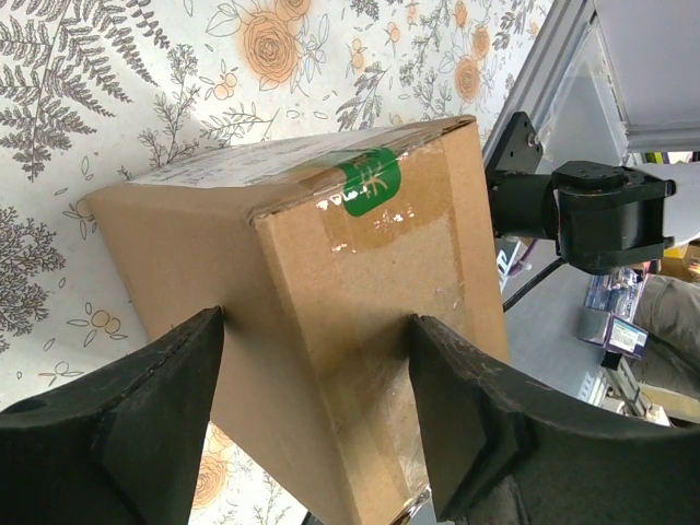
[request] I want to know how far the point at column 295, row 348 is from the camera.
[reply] 11.9 cm
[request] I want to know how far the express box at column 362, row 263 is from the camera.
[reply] 12.6 cm
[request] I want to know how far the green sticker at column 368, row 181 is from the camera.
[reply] 12.4 cm
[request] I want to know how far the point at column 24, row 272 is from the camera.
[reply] 22.3 cm
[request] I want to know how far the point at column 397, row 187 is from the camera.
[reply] 13.2 cm
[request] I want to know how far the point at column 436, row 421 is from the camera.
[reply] 11.6 cm
